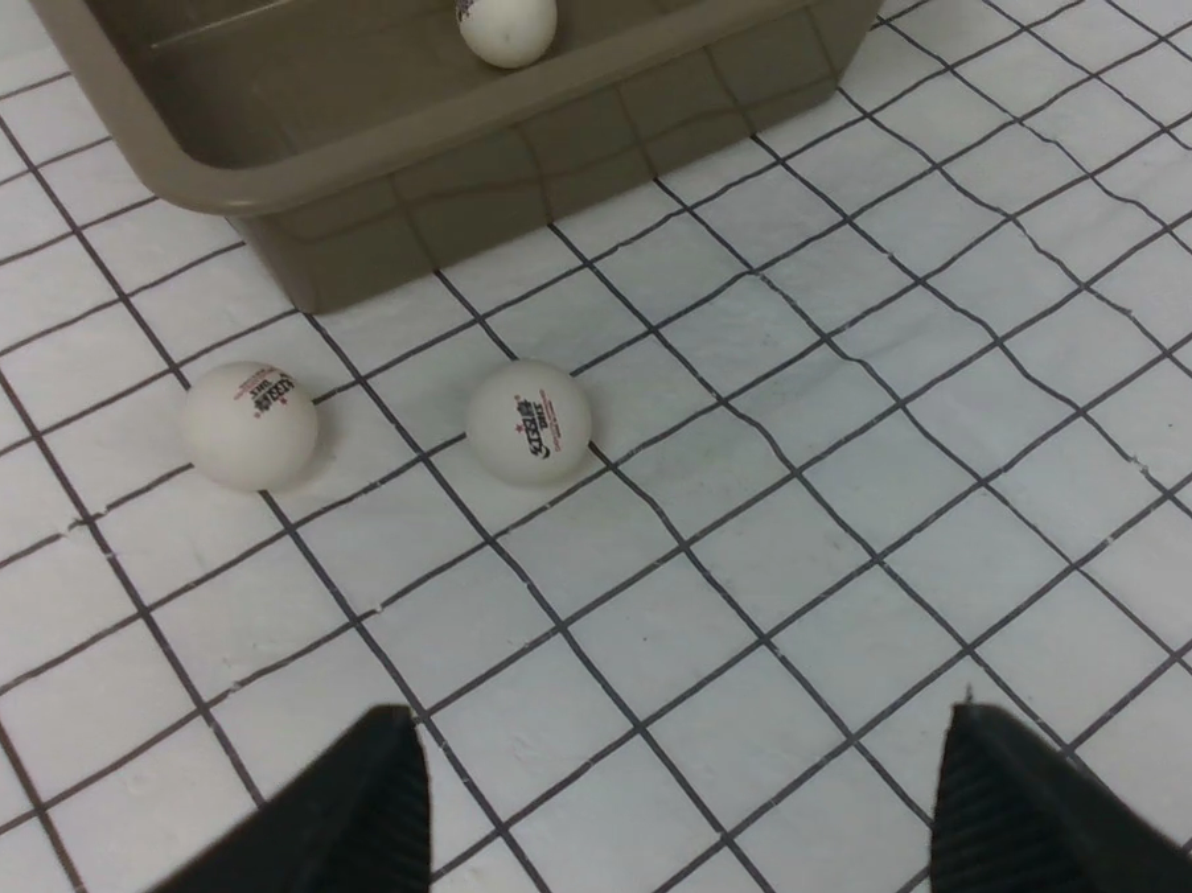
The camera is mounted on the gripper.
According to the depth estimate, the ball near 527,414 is fourteen inches from the camera.
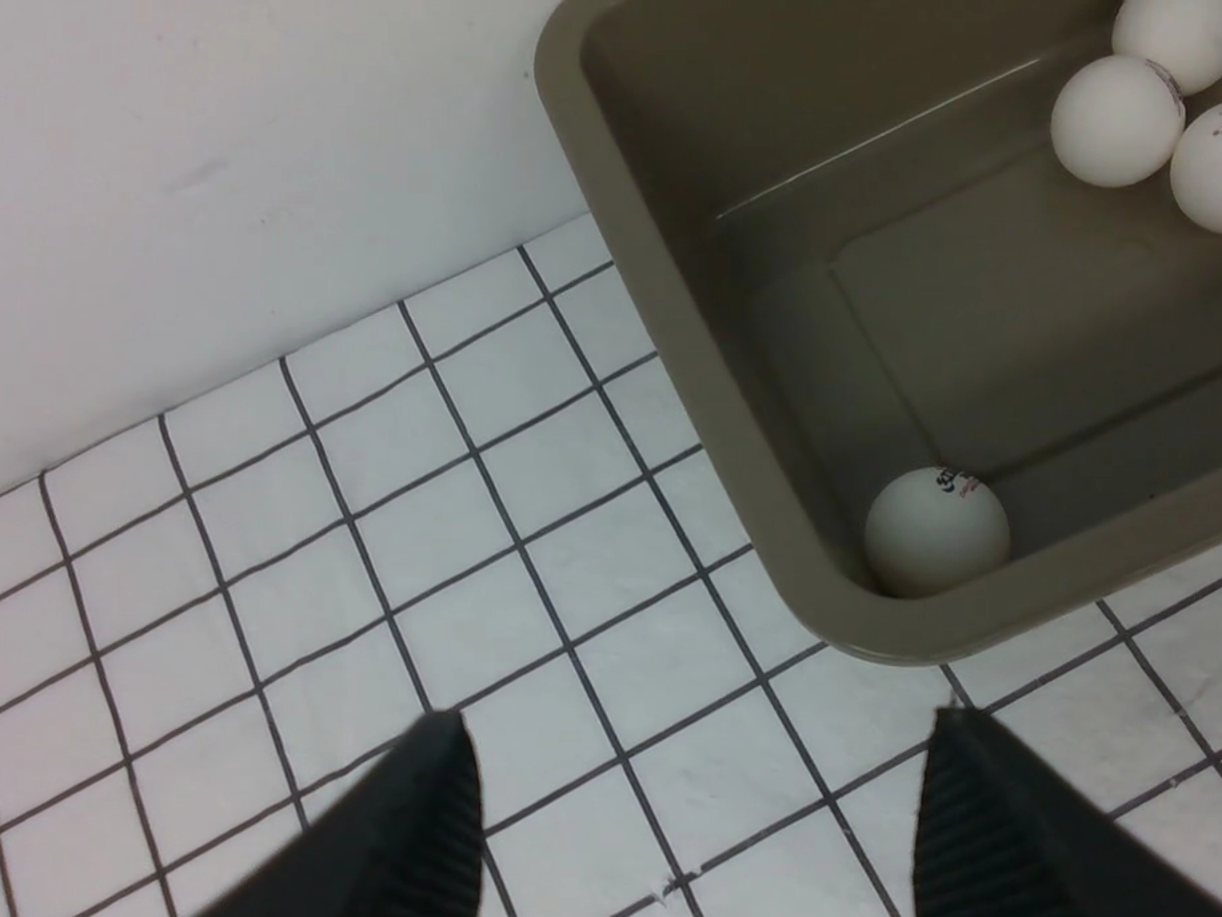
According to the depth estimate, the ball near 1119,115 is fifteen inches from the camera.
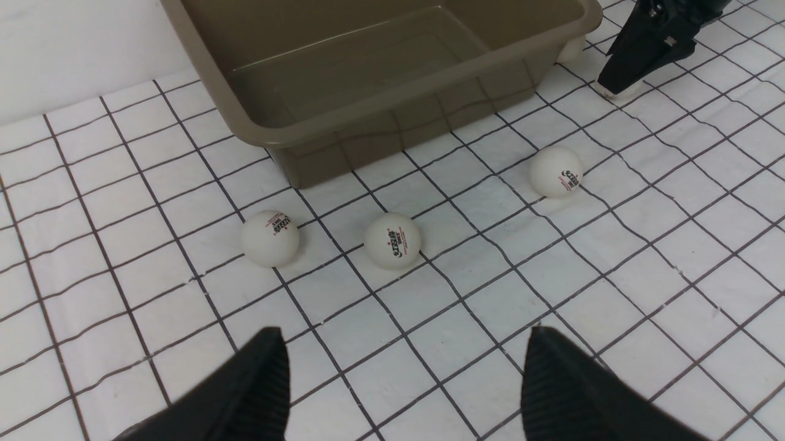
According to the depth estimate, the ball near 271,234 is fifteen inches from the camera.
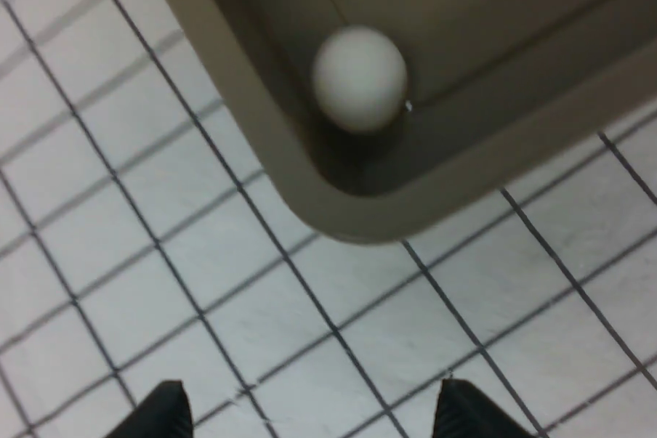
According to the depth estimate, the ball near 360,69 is eleven inches from the camera.
